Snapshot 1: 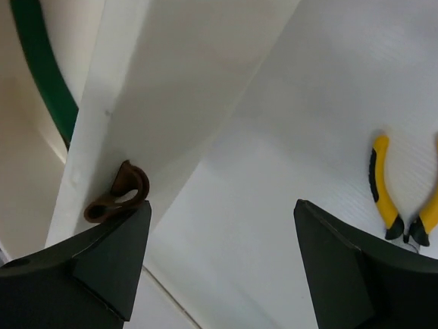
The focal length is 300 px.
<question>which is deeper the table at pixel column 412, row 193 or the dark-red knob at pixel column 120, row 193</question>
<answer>the table</answer>
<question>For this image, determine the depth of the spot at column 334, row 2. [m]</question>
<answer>0.239 metres</answer>
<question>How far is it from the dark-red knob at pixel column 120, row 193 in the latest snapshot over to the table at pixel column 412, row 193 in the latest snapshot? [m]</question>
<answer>0.239 metres</answer>
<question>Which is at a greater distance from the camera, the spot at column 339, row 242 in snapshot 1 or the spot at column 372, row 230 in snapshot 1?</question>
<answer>the spot at column 372, row 230 in snapshot 1</answer>
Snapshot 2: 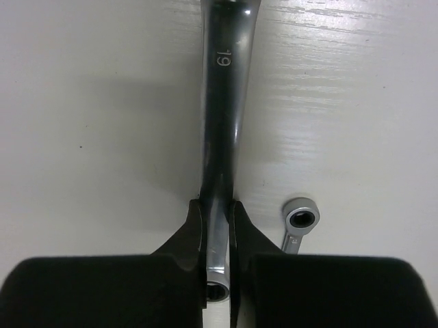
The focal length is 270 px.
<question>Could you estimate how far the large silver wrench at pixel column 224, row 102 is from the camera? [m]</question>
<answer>0.102 metres</answer>
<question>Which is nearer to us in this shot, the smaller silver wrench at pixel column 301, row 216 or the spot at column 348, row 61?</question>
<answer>the spot at column 348, row 61</answer>
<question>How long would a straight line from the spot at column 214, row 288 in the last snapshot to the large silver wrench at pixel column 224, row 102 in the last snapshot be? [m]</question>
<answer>0.120 metres</answer>
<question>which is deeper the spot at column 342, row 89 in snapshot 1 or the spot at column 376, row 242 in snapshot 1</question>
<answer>the spot at column 342, row 89 in snapshot 1</answer>
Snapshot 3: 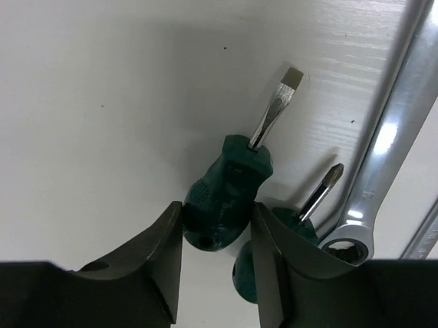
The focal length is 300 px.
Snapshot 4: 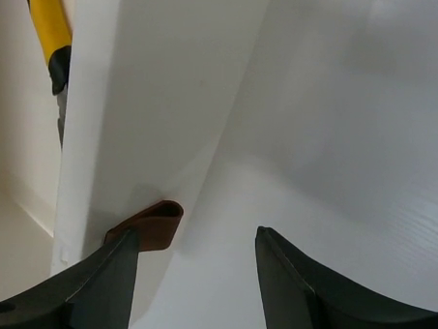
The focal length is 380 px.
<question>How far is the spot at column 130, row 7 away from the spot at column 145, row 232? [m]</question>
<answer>0.087 metres</answer>
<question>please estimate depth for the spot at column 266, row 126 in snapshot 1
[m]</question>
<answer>0.310 metres</answer>
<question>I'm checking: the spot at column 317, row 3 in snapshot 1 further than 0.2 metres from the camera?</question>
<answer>yes</answer>
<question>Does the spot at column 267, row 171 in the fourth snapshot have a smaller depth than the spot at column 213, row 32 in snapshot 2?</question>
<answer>no</answer>
